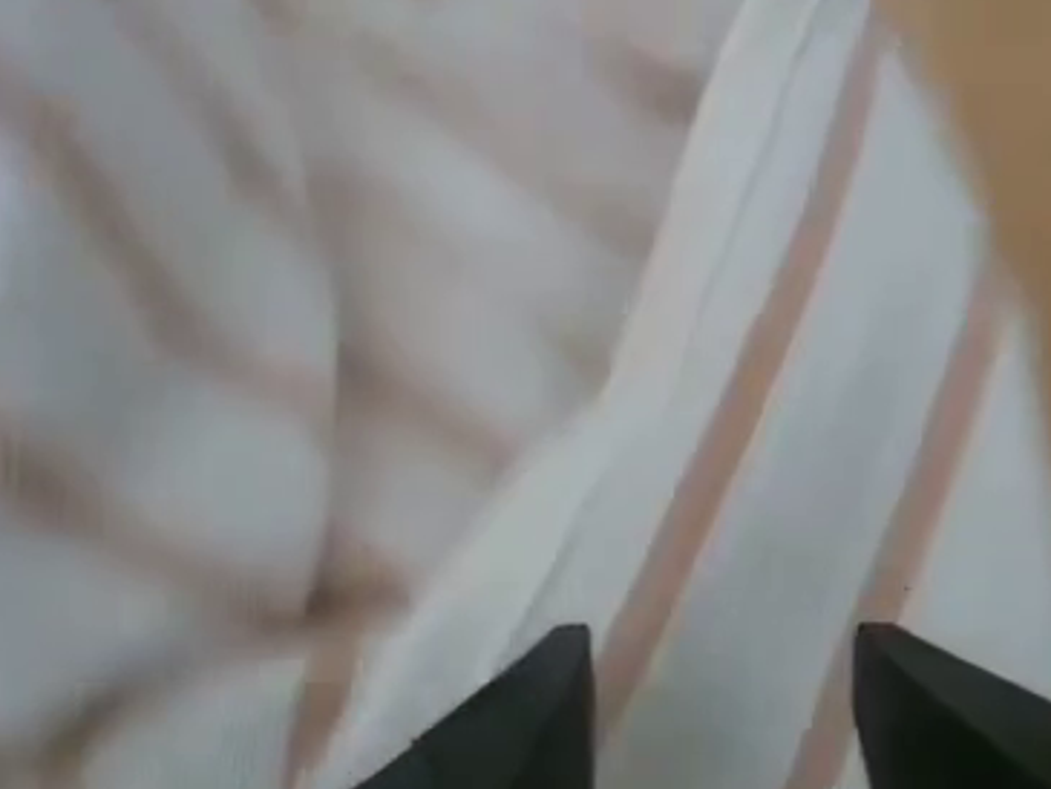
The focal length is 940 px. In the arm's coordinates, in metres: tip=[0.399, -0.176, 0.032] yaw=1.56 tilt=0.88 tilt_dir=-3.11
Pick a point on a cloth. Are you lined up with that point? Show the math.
Cloth: at (784, 485)
Spot straight below the gripper: (716, 775)
Offset right in the image: about 0.013 m
Offset up in the image: about 0.047 m
Image right, in the arm's axes = (cos(yaw), sin(yaw)) = (cos(1.56), sin(1.56)) = (0.011, 1.000)
Image up, in the arm's axes = (-sin(yaw), cos(yaw)) = (-1.000, 0.011)
Move = offset right * image right + offset up * image up = 0.013 * (0.011, 1.000) + 0.047 * (-1.000, 0.011) = (-0.047, 0.014) m
Target = tip + move = (0.399, -0.176) + (-0.047, 0.014) = (0.352, -0.162) m
Distance to move = sqrt((-0.047)^2 + 0.014^2) = 0.049 m
Lined up (within 0.02 m)? 0.049 >= 0.02, so no
